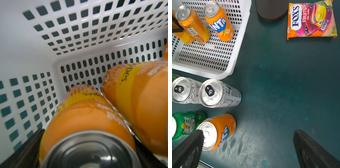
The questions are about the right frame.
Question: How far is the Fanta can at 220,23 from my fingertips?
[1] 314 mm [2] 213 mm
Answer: [1] 314 mm

